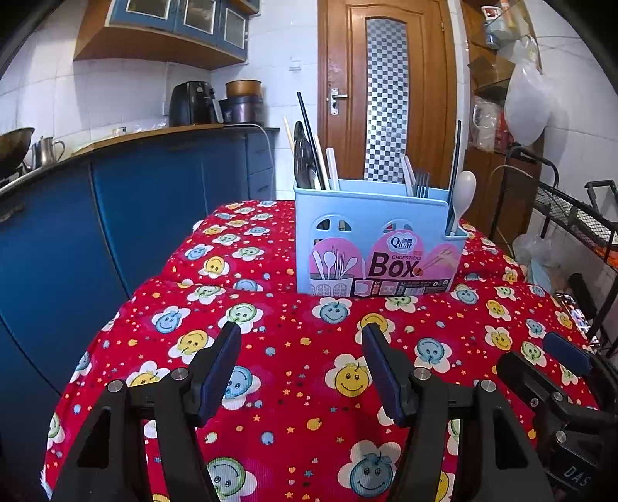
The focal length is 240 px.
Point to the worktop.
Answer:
(270,386)

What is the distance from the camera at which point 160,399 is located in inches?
2.27

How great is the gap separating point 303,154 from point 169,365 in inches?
9.16

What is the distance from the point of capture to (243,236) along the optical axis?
1.186 feet

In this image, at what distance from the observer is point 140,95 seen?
2.565ft

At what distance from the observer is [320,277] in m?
0.23

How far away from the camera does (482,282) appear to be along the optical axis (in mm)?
269

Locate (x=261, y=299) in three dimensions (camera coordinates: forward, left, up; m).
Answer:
(0.236, 0.042, -0.035)

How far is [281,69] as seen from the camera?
45.65 inches

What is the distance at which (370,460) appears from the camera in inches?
4.04

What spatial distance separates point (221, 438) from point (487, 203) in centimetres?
117.4

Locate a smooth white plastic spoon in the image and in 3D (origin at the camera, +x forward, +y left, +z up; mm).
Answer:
(462, 197), at (225, -183, 78)

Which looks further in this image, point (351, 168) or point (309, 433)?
point (351, 168)

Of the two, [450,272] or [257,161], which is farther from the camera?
[257,161]

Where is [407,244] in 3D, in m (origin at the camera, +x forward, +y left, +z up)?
(0.213, -0.099, 0.019)

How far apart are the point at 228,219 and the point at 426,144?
4.389ft

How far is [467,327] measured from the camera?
189 mm

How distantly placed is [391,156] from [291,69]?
2.824 ft

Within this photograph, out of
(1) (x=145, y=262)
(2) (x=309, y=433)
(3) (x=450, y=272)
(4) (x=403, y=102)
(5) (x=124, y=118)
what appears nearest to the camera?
(2) (x=309, y=433)
